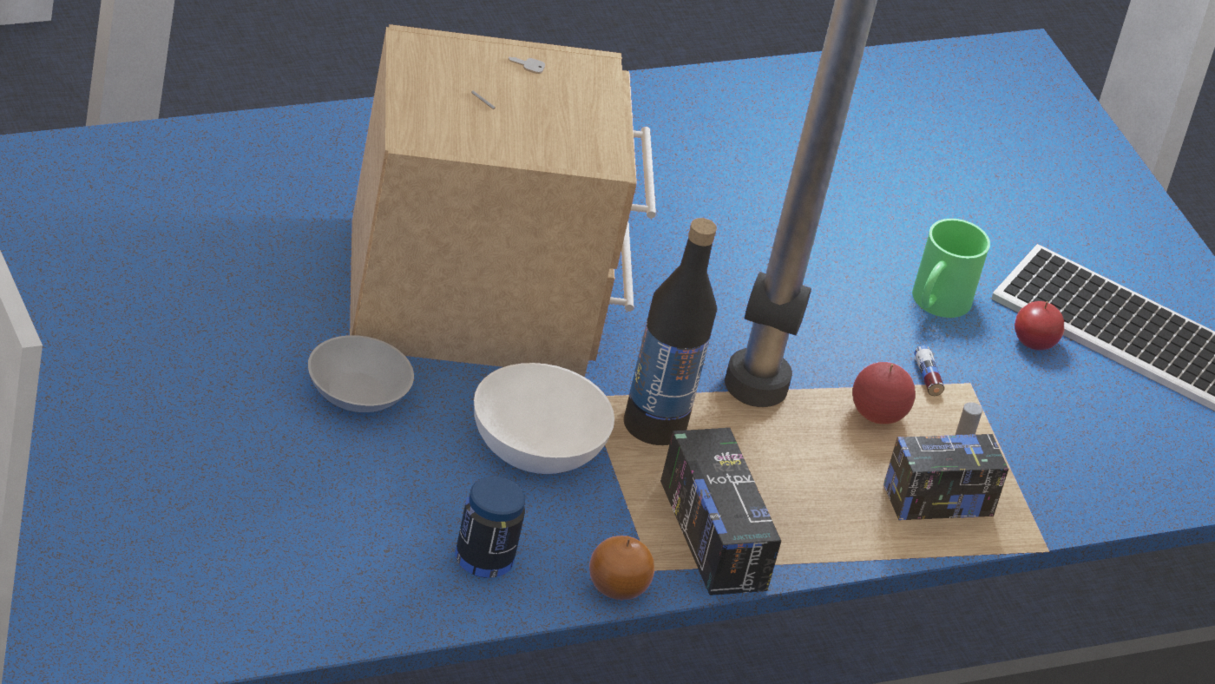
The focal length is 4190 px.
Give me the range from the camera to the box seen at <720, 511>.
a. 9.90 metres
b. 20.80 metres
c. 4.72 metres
c.
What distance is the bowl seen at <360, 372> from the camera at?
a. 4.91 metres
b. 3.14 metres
a.
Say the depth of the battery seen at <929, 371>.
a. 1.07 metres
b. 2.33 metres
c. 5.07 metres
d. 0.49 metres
c.
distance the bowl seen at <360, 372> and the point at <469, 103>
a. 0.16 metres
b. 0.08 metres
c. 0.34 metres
c.
